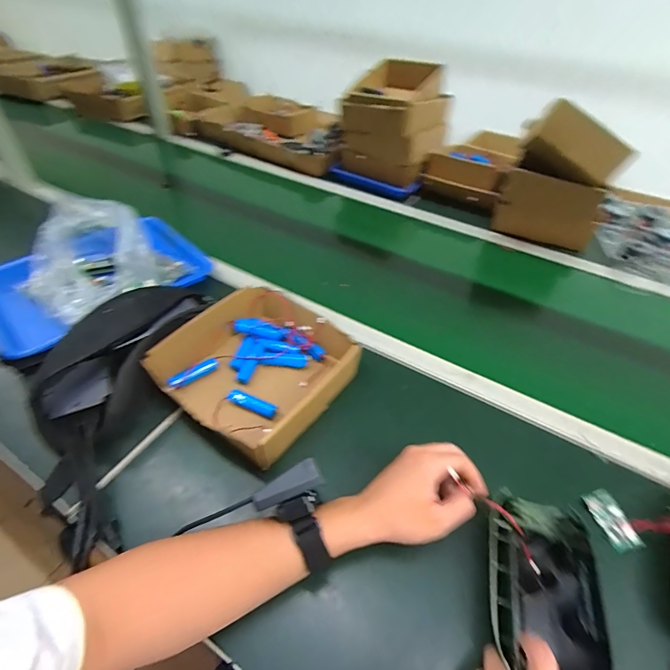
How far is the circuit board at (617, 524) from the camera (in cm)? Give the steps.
Endpoints: (593, 491), (632, 549)
True size ≈ 7.9 cm
Size in pixels = √((632 - 593)² + (549 - 491)²) = 70 px
Focal length ≈ 370 px
Distance = focal length × true size / size in pixels = 370 × 7.9 / 70 = 41.8 cm
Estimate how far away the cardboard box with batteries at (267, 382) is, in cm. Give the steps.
Endpoints: (198, 313), (318, 419)
True size ≈ 22.1 cm
Size in pixels = √((318 - 198)² + (419 - 313)²) = 160 px
Distance = focal length × true size / size in pixels = 370 × 22.1 / 160 = 51.1 cm
